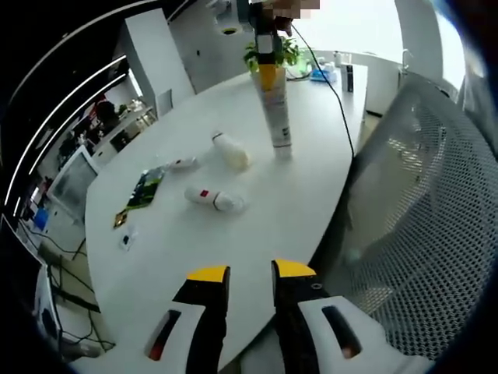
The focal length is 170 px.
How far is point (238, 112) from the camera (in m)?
0.586
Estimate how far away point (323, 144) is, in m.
0.349
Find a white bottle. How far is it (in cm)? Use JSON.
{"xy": [236, 157], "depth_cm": 34.4}
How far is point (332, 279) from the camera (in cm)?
17.5
